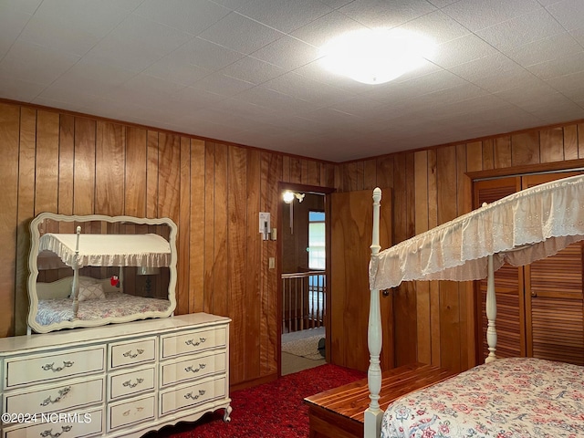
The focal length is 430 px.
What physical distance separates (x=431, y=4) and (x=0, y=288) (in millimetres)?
3167

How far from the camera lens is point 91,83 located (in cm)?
268

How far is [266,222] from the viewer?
4.56 metres

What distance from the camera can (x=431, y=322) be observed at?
436cm

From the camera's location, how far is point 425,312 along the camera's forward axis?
4.40 m

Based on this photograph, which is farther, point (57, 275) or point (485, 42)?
point (57, 275)

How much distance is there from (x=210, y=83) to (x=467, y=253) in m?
1.81

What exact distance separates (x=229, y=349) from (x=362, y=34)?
3.12 meters

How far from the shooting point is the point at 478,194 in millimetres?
4117

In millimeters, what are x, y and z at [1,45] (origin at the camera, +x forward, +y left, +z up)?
(2152, 1471, 880)

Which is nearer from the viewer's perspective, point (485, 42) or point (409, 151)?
point (485, 42)

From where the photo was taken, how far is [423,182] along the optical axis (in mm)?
4480

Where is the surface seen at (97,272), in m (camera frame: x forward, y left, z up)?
(3.35, 1.53, -0.42)

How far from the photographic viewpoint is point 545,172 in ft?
12.2

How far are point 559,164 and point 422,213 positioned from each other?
1309 mm

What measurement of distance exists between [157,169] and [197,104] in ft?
3.09

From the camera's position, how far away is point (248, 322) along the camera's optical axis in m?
4.34

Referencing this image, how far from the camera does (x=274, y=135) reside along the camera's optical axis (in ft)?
13.0

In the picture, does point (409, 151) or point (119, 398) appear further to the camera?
point (409, 151)

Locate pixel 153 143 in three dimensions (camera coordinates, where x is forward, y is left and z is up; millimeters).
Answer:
(3754, 1220, 665)

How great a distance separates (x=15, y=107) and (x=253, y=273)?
2490 millimetres

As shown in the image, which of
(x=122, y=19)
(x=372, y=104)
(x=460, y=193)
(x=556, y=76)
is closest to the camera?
(x=122, y=19)

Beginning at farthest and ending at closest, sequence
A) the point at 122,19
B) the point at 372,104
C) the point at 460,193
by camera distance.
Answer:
the point at 460,193 > the point at 372,104 > the point at 122,19
